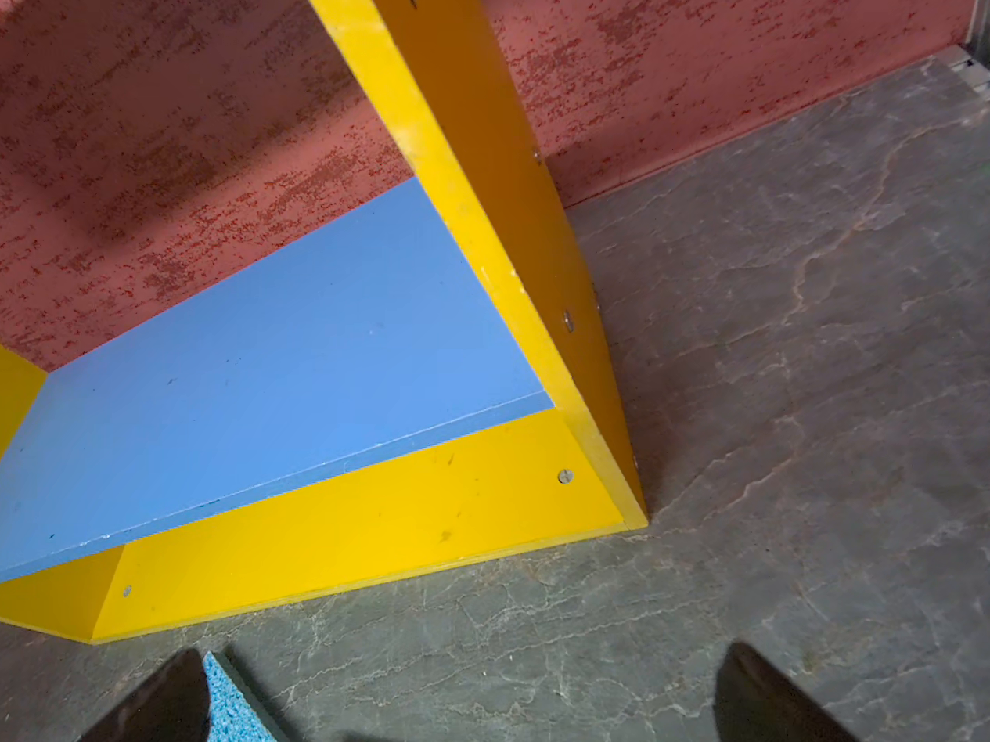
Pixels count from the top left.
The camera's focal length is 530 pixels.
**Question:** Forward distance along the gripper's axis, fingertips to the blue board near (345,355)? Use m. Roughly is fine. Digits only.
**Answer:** 0.20

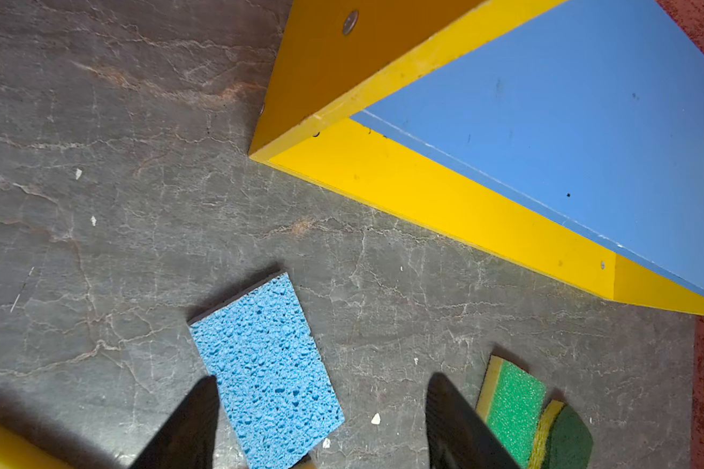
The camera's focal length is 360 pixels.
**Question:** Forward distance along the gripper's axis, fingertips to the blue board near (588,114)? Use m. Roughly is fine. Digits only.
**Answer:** 0.17

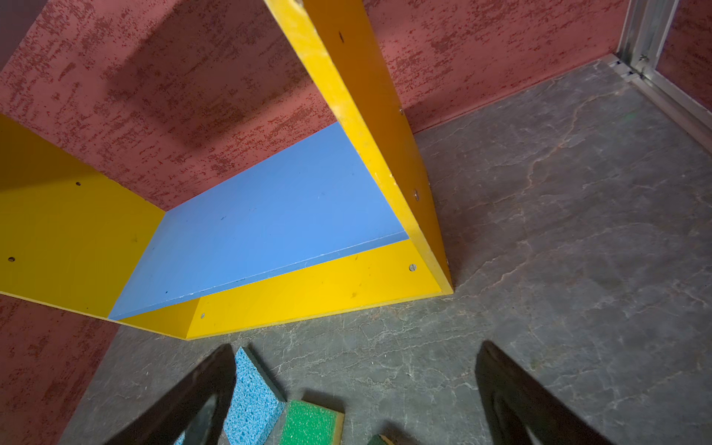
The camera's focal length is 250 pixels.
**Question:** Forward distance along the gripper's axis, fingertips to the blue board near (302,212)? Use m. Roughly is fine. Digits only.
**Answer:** 0.19

